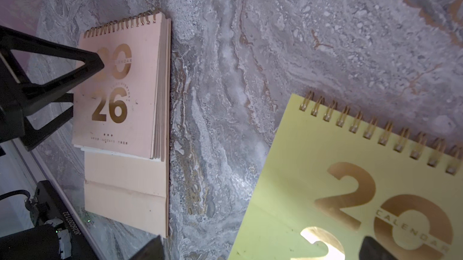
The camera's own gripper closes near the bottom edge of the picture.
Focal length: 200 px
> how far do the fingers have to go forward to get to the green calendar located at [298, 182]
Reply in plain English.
Ignoring sideways offset, the green calendar located at [298, 182] is ahead of the fingertips along the tool axis by 48 millimetres.
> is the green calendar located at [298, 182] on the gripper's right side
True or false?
true
